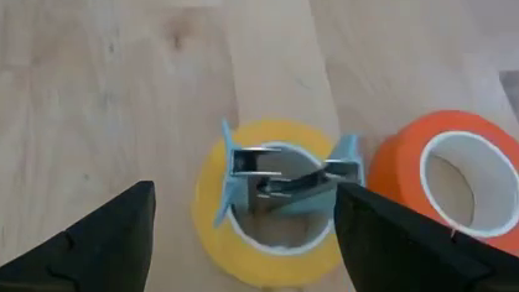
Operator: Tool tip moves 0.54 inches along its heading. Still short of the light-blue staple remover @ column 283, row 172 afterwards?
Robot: Yes
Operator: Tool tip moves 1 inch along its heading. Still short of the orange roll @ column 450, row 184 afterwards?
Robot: Yes
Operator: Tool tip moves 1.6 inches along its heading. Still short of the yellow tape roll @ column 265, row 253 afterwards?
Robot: No
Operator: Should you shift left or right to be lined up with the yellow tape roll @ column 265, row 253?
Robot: Right
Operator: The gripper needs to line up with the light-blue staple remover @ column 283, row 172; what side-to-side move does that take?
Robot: Right: 1.8 centimeters
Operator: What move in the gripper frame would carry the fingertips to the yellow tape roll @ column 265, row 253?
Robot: Right: 1.0 centimeters, down: 3.3 centimeters, forward: 1.7 centimeters
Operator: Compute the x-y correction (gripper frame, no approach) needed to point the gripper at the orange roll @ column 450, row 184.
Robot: Right: 10.0 centimeters, down: 3.2 centimeters
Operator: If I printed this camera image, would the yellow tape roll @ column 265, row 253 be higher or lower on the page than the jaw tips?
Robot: Lower
